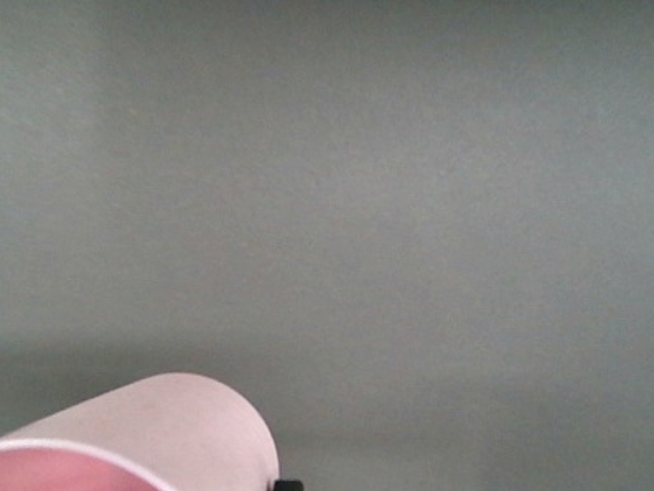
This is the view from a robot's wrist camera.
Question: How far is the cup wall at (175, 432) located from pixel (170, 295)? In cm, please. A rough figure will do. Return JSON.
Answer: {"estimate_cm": 19}

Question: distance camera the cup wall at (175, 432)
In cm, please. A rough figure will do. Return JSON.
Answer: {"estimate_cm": 14}

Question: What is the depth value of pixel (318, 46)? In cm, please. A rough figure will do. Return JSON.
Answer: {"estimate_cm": 33}

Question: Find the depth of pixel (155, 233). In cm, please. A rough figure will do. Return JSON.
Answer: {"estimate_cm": 32}

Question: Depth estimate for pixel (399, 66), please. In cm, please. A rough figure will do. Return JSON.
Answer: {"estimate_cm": 33}

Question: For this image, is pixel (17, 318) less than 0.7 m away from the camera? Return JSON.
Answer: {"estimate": true}

